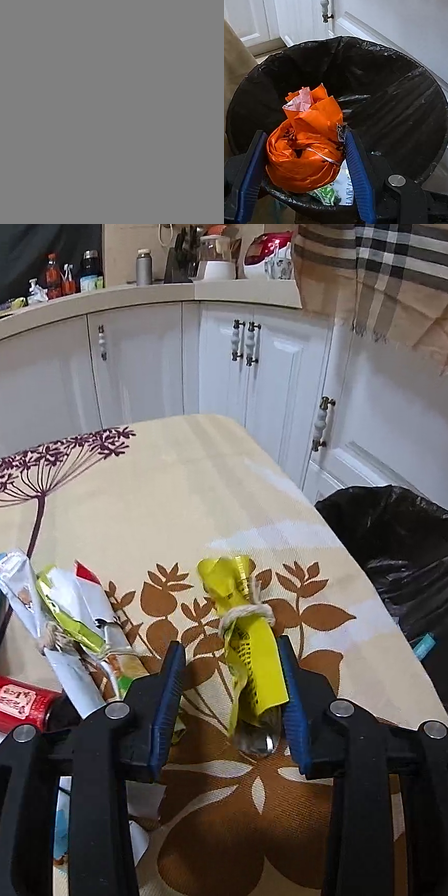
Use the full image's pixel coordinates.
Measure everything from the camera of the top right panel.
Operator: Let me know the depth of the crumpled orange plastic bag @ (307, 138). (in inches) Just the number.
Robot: 4.6
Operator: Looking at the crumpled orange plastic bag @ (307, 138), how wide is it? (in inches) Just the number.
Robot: 1.4
